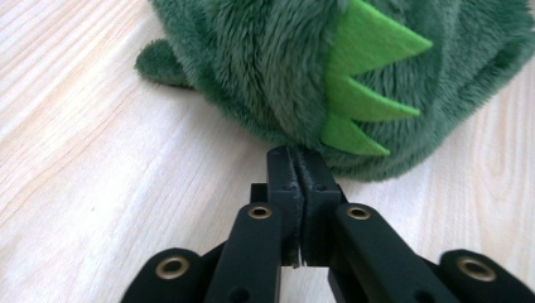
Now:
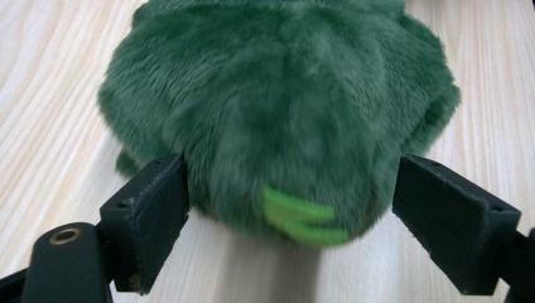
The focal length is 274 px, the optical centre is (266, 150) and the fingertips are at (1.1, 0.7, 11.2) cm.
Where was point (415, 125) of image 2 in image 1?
[481, 67]
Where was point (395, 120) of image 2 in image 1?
[458, 60]
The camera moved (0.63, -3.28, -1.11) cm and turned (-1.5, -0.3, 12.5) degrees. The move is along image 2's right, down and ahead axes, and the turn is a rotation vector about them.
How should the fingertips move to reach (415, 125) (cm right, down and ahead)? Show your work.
In image 1: (481, 67)
Lens distortion: small
With the camera's turn undone = (481, 67) rotated by (1.5, 0.3, -12.5) degrees = (461, 13)
Disparity in y = 13 − 125 = -112 px
Pixels from centre = 13 − 150 = -137 px
Depth = (focal length × move down − pixels from centre × move ahead) / disparity = (274 × (-3.28) − (-137) × (-1.11)) / (-112) = (-898.72 − 152.07) / (-112) = -1050.79 / (-112) = 9.4 cm
Right of the camera = (x − centre x) × depth / focal length = (415 − 266) × 9.4 / 274 = 5.1 cm
Down from the camera = (y − centre y) × depth / focal length = (125 − 150) × 9.4 / 274 = -0.9 cm
From the fingertips = (right, down, depth) − fingertips = (5.1, -0.9, 9.4) − (1.1, 0.7, 11.2) = (4.0, -1.6, -1.8) cm
Between the fingers? no
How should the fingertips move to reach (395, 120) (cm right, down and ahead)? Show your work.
In image 1: (458, 60)
Lens distortion: small
With the camera's turn undone = (458, 60) rotated by (1.5, 0.3, -12.5) degrees = (437, 11)
Disparity in y = 11 − 120 = -109 px
Pixels from centre = 11 − 150 = -139 px
Depth = (focal length × move down − pixels from centre × move ahead) / disparity = (274 × (-3.28) − (-139) × (-1.11)) / (-109) = (-898.72 − 154.29) / (-109) = -1053.01 / (-109) = 9.7 cm
Right of the camera = (x − centre x) × depth / focal length = (395 − 266) × 9.7 / 274 = 4.6 cm
Down from the camera = (y − centre y) × depth / focal length = (120 − 150) × 9.7 / 274 = -1.1 cm
From the fingertips = (right, down, depth) − fingertips = (4.6, -1.1, 9.7) − (1.1, 0.7, 11.2) = (3.5, -1.8, -1.5) cm
Between the fingers? no
